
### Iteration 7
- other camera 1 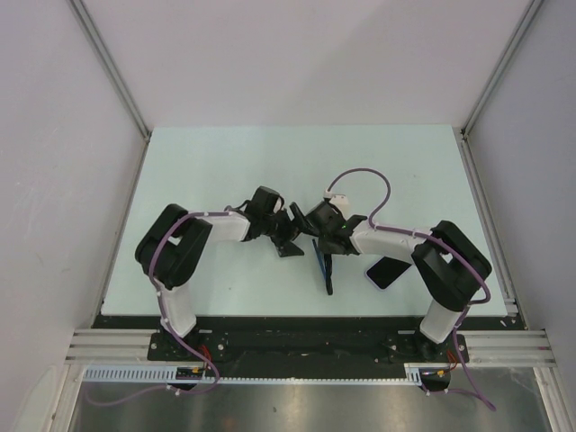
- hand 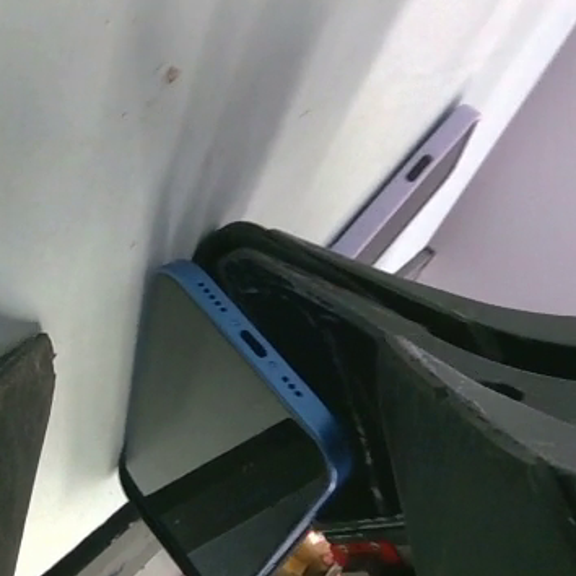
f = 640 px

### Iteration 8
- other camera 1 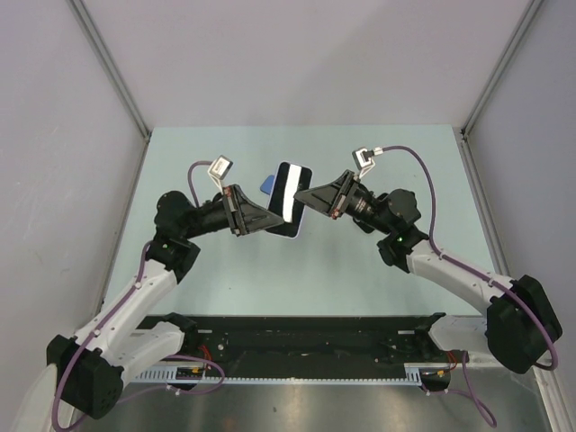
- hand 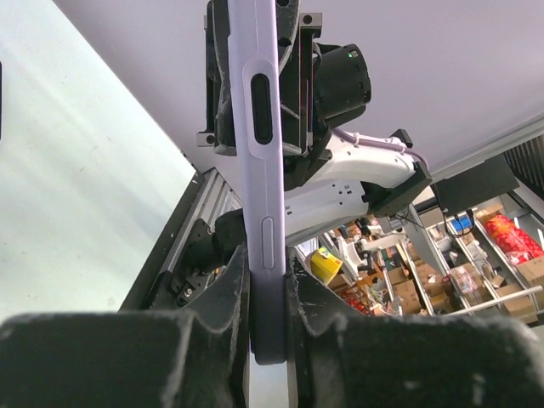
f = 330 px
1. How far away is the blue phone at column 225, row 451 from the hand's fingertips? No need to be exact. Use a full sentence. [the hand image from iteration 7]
The distance from the fingertips to the blue phone at column 225, row 451 is 5 centimetres.
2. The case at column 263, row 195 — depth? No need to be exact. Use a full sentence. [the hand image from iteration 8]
Measured from the camera, the case at column 263, row 195 is 11 centimetres away.
